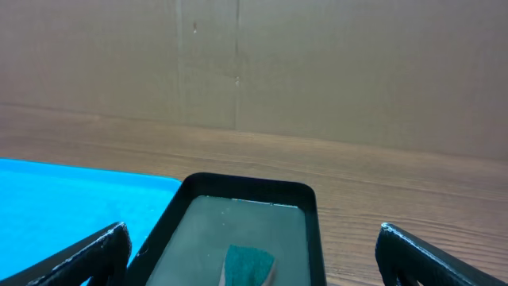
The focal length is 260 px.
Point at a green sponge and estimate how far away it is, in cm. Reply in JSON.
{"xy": [249, 262], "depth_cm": 28.0}
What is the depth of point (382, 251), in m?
0.090
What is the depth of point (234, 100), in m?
0.626
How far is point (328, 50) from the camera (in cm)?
54.4
